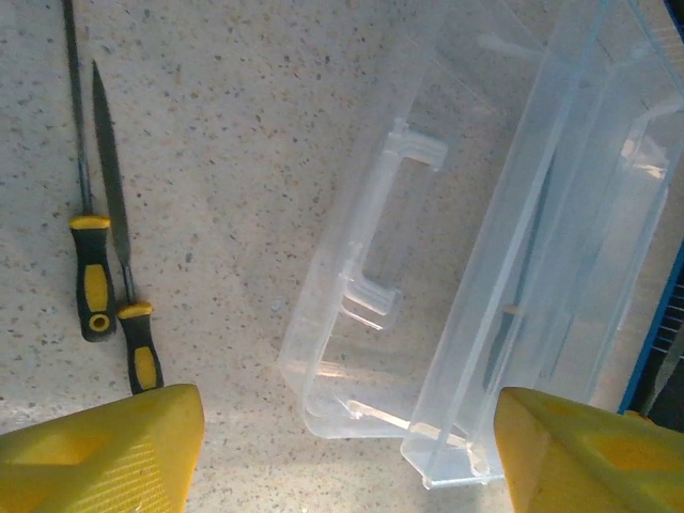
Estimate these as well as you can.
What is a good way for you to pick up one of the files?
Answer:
Grip it by its handle
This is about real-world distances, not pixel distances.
Report the point-to-point distance between the spot at pixel <358, 379> and the spot at pixel <498, 96>.
Answer:
About 253 millimeters.
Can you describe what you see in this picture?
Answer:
Your two yellow gripper fingers are above a speckled surface with two black-and-yellow-handled files on the left, an open clear plastic case in the middle and right, and part of a blue and black object at the right edge.
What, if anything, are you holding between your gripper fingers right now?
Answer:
Nothing
Can you estimate how far the case at <481, 267> is from the spot at pixel <362, 401>?
Answer:
About 188 millimeters.
